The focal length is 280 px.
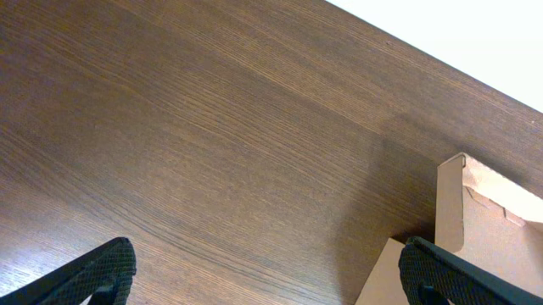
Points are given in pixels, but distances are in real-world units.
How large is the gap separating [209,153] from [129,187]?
4.61 inches

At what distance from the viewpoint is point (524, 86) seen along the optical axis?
1.333 ft

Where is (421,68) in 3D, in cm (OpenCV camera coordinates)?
(23.4, -13.4, 43.1)

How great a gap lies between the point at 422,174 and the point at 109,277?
1.447ft

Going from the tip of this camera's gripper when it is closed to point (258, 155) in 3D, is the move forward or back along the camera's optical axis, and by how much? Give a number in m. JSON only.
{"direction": "forward", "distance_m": 0.301}

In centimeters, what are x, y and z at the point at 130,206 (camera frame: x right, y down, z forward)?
(-19.4, 7.2, 37.4)

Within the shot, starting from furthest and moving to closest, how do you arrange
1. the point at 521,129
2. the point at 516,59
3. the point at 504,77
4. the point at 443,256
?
the point at 521,129 > the point at 504,77 > the point at 516,59 > the point at 443,256

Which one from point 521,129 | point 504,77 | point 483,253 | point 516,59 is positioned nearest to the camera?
point 483,253

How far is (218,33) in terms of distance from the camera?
15.79 inches

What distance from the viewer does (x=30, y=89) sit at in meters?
0.37

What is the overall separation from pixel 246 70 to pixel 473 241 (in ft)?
1.24

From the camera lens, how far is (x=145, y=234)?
1.228ft

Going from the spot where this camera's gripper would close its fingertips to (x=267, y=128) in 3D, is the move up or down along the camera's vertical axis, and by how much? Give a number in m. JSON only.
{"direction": "up", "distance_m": 0.070}

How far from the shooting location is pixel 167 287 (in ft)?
1.23

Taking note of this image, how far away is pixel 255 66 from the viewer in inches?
15.89

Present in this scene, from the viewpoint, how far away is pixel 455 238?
293 millimetres

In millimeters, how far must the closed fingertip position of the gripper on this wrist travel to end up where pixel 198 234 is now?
314

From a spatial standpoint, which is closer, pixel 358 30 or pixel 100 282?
pixel 100 282

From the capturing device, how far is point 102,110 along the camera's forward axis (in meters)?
0.38

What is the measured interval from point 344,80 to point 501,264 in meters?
0.32

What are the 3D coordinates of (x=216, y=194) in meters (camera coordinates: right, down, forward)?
(-0.078, 0.058, 0.387)

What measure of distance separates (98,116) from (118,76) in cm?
6.2

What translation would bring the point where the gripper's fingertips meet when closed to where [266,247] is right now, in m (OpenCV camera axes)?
(-0.007, 0.100, 0.295)

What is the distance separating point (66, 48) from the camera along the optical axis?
1.240ft

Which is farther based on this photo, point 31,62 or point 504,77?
point 504,77

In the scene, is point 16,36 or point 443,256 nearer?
point 443,256

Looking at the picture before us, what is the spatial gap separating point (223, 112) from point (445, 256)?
1.154ft
